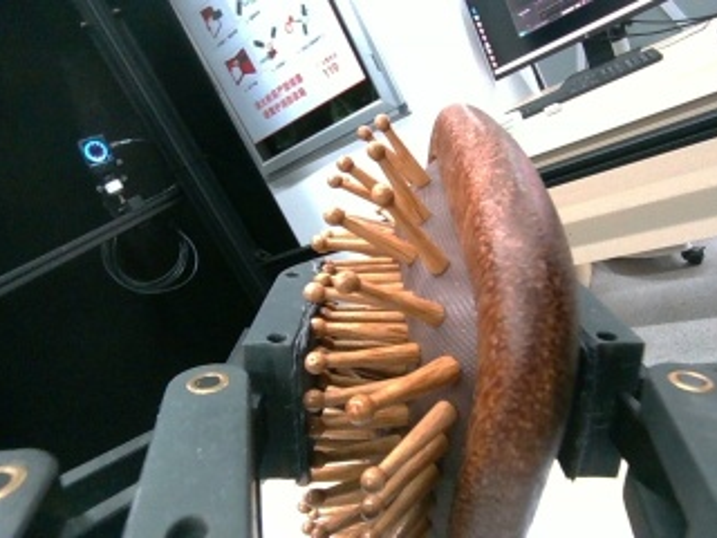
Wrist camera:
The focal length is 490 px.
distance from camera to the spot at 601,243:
1.3 m
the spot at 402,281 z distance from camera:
0.1 m
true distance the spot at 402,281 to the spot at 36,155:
1.5 m
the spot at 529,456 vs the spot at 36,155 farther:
the spot at 36,155
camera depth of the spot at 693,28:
1.3 m
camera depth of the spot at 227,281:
1.6 m
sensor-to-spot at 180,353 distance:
1.5 m
